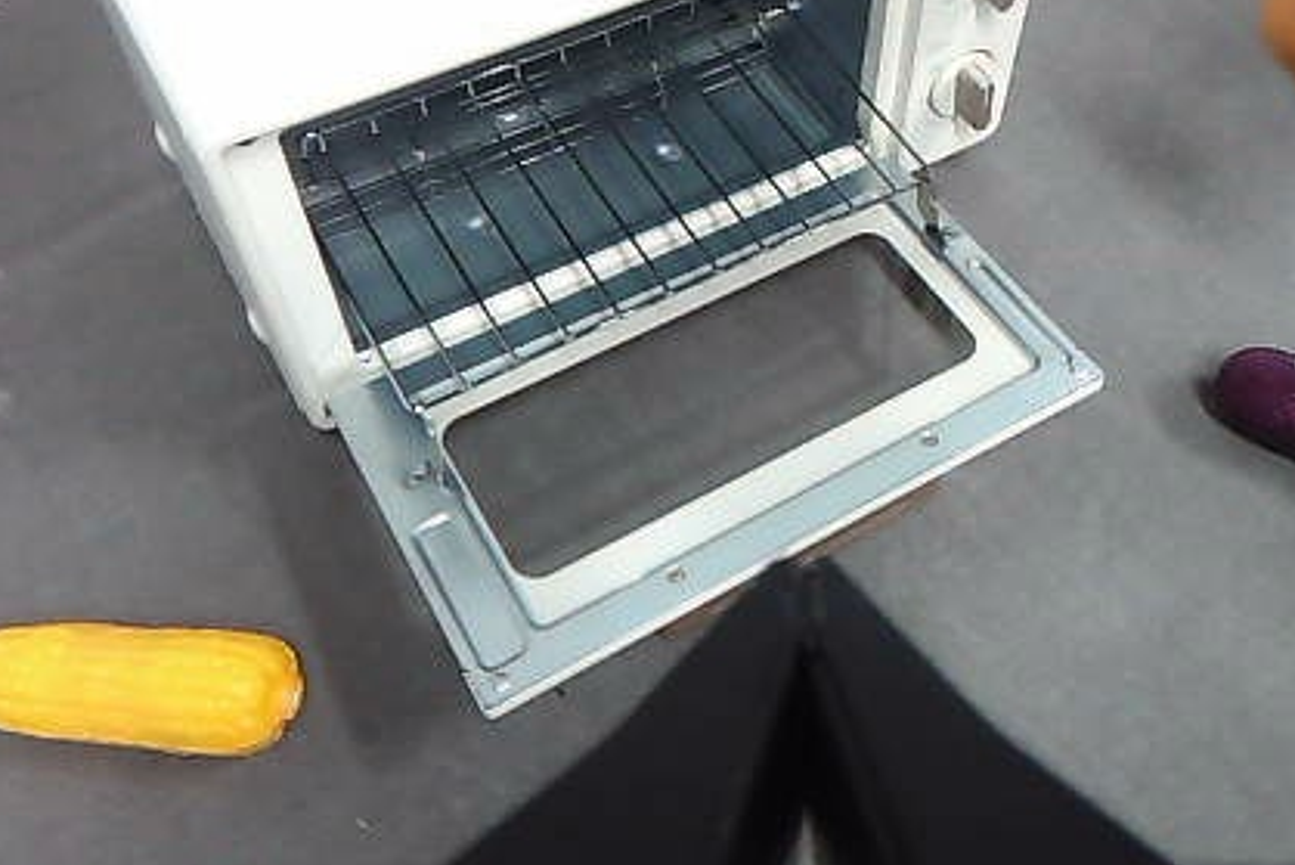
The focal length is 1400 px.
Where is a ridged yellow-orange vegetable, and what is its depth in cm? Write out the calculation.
Location: (91, 683)
Endpoints: (114, 743), (120, 626)
Apparent size = sqrt((120 - 114)^2 + (743 - 626)^2) = 117 px
True size ≈ 4.2 cm
Depth = focal length * true size / apparent size = 1400 * 4.2 / 117 = 50.3 cm
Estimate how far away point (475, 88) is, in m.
0.686
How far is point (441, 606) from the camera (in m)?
0.530
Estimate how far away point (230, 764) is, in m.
0.541
